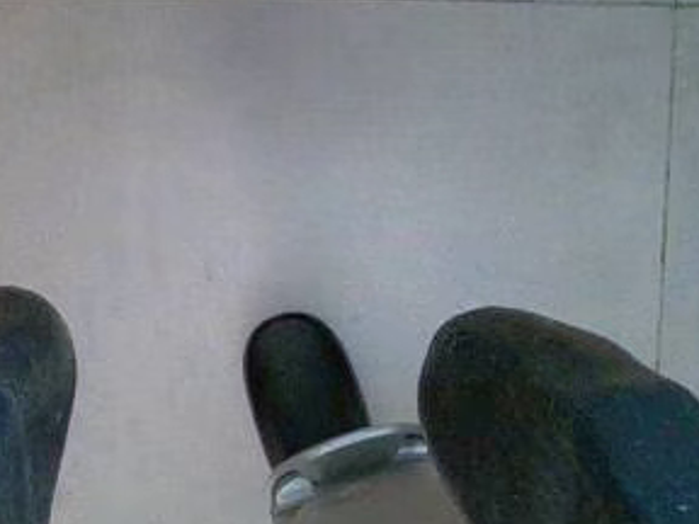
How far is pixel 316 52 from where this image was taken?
0.659 metres

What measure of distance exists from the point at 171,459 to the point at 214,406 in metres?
0.047

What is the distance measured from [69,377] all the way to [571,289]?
60.6 centimetres

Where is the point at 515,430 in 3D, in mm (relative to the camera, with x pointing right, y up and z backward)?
(14, -14, -85)

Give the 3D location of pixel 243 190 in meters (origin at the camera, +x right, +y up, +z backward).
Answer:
(-0.071, 0.048, -0.657)

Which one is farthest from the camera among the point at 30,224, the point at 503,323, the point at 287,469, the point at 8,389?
the point at 30,224

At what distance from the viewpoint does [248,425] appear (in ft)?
2.164

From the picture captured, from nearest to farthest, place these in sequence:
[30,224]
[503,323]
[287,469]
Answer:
[503,323] → [287,469] → [30,224]

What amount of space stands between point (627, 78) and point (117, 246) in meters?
0.352

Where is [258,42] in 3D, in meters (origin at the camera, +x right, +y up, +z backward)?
(-0.061, 0.146, -0.655)

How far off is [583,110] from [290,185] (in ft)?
0.647

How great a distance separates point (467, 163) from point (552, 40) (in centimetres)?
9.7

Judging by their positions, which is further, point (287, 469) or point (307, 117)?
point (307, 117)

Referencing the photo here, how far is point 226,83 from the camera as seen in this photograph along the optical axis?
2.146 ft

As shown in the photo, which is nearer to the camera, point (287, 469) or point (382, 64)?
point (287, 469)

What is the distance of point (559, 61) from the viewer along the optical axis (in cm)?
67.4

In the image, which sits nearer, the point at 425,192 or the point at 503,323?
the point at 503,323

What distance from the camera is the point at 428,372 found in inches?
4.23

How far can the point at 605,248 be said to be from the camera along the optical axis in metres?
0.677

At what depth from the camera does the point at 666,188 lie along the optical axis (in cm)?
68.1

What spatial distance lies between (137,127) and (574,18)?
0.968 feet

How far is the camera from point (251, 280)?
65.8 cm

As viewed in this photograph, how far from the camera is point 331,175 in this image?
0.661 m
